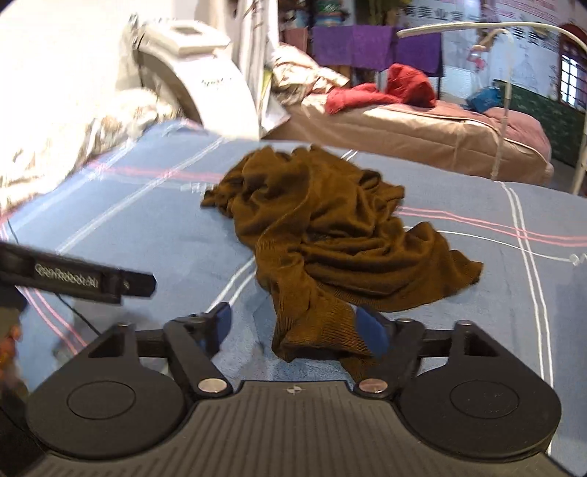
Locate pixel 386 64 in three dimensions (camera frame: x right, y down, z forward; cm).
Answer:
(66.2, -127.3, 161.4)

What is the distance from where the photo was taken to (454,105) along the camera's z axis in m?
1.183

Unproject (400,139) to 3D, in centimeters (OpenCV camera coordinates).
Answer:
(42.2, -40.3, 99.2)

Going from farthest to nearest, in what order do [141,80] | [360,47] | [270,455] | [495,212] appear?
[360,47], [141,80], [495,212], [270,455]

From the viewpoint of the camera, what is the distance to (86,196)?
0.482 meters

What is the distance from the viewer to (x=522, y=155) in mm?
770

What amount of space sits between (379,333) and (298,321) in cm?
10.2

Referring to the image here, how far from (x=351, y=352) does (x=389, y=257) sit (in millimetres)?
92

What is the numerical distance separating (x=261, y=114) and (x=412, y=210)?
3.305ft

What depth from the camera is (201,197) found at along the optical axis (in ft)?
1.349

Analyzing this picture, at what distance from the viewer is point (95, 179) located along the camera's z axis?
55.2cm

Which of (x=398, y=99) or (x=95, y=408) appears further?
(x=398, y=99)

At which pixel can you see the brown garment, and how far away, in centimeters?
(323, 234), 27.3 centimeters

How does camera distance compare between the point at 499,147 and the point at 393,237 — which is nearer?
the point at 393,237

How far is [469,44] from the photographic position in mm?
2213

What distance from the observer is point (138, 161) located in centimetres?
58.6

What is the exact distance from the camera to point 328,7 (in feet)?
6.317

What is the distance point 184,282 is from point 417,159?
1020 mm
